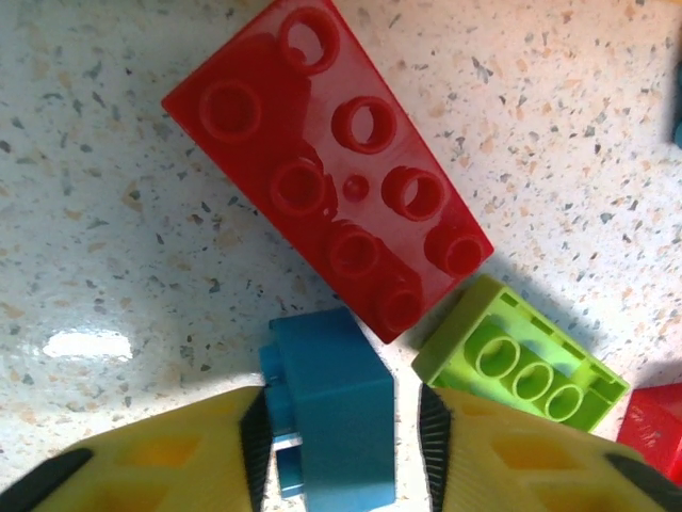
shallower of the surface at 315,291 and the surface at 60,193:
The surface at 60,193
farther from viewpoint the surface at 463,155 vs the surface at 367,420:
The surface at 463,155
closer one (the surface at 234,489, the surface at 510,51):
The surface at 234,489
depth of the surface at 656,123:
11.3 cm
